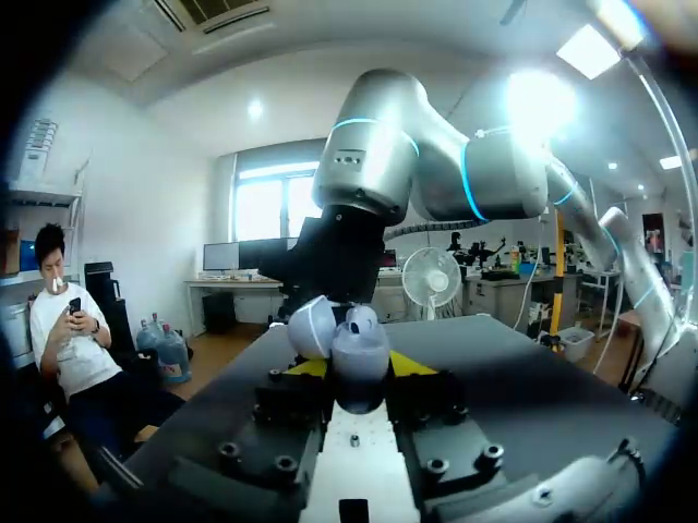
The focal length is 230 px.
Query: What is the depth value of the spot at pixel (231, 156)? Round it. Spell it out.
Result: two hundred seventy-eight centimetres
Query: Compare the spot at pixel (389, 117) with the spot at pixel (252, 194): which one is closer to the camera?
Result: the spot at pixel (389, 117)
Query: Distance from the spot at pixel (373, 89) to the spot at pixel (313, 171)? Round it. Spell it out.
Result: two hundred ninety-five centimetres
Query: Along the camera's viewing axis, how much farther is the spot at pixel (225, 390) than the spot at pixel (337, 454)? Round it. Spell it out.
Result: eleven centimetres
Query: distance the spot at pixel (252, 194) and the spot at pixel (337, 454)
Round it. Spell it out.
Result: three hundred thirty-eight centimetres
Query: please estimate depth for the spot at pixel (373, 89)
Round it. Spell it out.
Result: nineteen centimetres
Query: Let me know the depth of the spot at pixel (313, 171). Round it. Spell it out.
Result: two hundred eighty-six centimetres
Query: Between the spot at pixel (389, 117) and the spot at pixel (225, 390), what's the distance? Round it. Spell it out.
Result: forty-four centimetres
